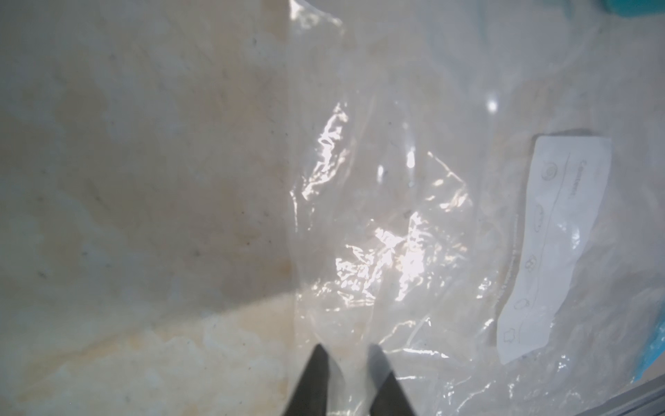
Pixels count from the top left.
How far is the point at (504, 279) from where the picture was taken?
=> 144 mm
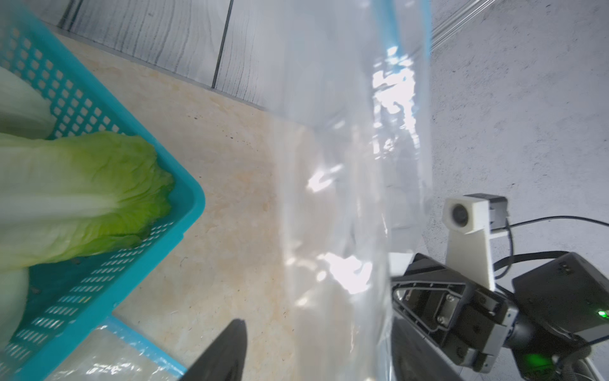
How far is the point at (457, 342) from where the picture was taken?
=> 182 mm
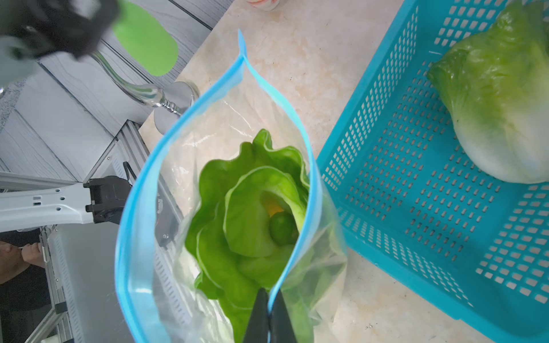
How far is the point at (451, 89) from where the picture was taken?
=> 240 mm
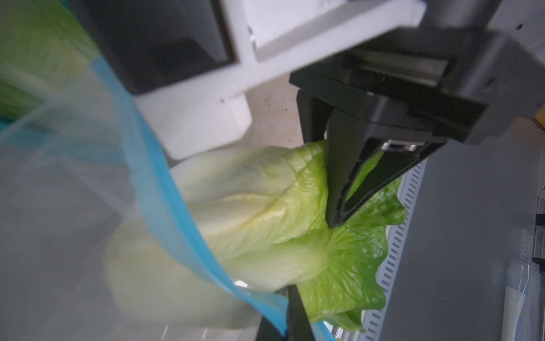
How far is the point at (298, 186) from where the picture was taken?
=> 97 mm
